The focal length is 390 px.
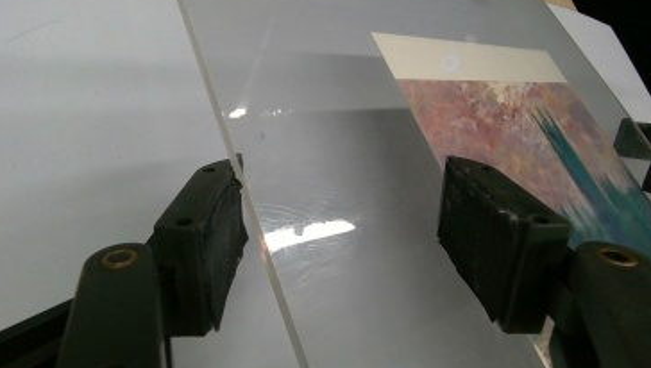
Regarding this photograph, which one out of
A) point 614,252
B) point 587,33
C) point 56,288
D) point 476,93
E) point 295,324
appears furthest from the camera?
point 587,33

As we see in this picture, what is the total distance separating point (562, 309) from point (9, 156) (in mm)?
140

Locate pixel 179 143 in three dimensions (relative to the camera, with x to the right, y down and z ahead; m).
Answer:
(-0.050, -0.014, 0.132)

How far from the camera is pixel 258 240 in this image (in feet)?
0.385

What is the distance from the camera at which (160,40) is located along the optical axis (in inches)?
5.61

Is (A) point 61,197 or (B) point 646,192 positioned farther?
(B) point 646,192

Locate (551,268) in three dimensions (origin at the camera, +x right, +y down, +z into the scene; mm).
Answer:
(44, 16, 75)

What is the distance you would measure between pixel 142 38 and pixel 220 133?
4.6 cm

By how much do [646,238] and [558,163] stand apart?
0.049m

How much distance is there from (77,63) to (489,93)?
16.2cm

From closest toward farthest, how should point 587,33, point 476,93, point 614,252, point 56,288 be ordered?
point 614,252 < point 56,288 < point 476,93 < point 587,33

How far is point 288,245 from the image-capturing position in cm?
12.6

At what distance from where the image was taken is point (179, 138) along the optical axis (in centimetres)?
13.3

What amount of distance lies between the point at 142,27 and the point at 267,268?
9.9cm

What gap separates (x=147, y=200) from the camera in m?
0.120

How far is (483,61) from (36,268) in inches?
7.55

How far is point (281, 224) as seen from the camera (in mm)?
128

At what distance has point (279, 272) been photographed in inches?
4.74

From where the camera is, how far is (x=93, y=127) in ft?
0.392

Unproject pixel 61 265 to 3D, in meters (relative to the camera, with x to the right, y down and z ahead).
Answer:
(-0.072, 0.022, 0.103)

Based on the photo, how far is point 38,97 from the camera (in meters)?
0.114

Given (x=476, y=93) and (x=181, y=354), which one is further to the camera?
(x=476, y=93)

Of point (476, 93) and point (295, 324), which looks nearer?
point (295, 324)
